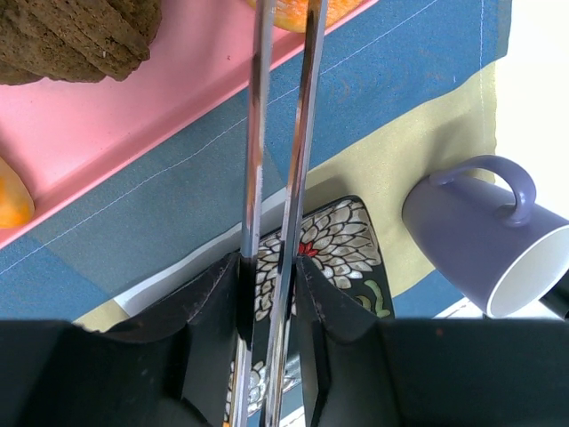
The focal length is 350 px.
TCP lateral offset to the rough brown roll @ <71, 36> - left 6.6 centimeters
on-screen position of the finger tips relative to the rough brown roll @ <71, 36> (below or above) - below
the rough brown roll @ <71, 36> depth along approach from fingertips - 4.0 centimeters
